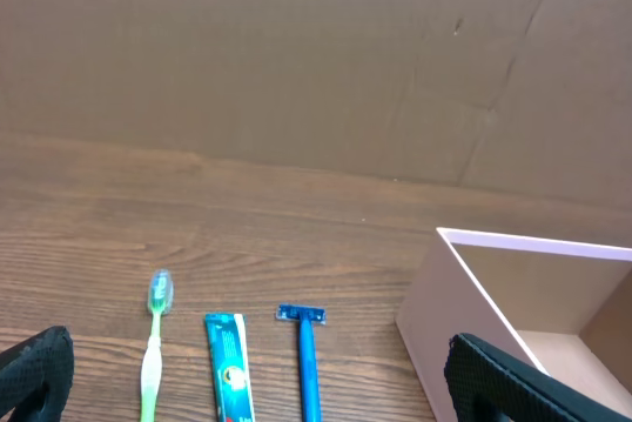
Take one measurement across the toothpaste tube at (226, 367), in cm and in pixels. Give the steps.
True span ≈ 2.4 cm
Edge pixels: (213, 369), (248, 366)
Span in pixels = √((248 − 213)² + (369 − 366)²) = 35 px
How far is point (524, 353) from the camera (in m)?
0.199
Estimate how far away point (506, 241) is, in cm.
29.8
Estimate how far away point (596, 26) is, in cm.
52.0
